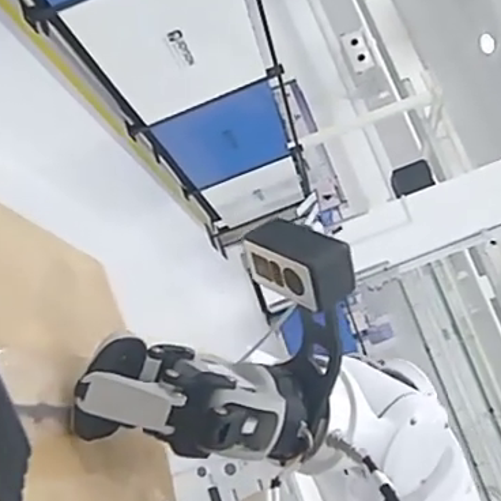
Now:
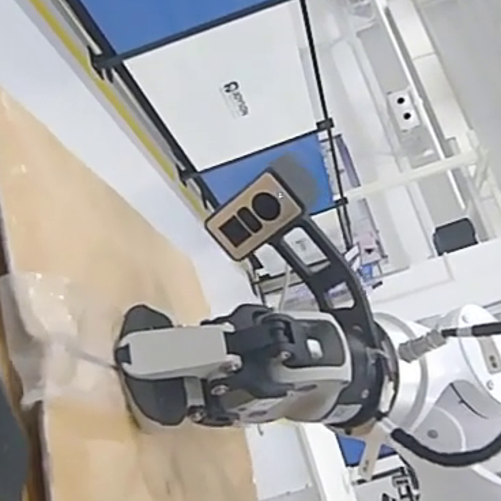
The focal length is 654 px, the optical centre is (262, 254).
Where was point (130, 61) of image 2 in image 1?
[65, 13]
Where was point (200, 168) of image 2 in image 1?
[149, 121]
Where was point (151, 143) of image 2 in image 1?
[96, 99]
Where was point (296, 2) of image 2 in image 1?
out of view
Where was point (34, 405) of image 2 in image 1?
out of view
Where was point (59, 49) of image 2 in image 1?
out of view
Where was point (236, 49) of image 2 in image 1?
out of view
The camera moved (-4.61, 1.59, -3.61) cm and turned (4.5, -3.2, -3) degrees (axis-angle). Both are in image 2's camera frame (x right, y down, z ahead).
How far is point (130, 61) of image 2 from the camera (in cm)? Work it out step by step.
Same point in image 1: (65, 13)
Lens distortion: small
Corrected for the turn = (65, 13) rotated by (-4.5, 3.2, 3) degrees = (120, 64)
Shift in x = 120 − 130 = -10 px
Pixels from centre = 120 − 262 = -142 px
Depth = (focal length × move right − pixels from centre × move ahead) ÷ shift = (654 × (-4.61) − (-142) × (-3.61)) ÷ (-10) = (-3014.94 − 512.62) ÷ (-10) = -3527.56 ÷ (-10) = 352.8 cm
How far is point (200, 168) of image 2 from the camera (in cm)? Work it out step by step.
Same point in image 1: (149, 121)
Lens distortion: small
Corrected for the turn = (149, 121) rotated by (-4.5, 3.2, 3) degrees = (193, 170)
Shift in x = 193 − 200 = -7 px, too small to triangulate
Depth by eye ≈ 463.1 cm
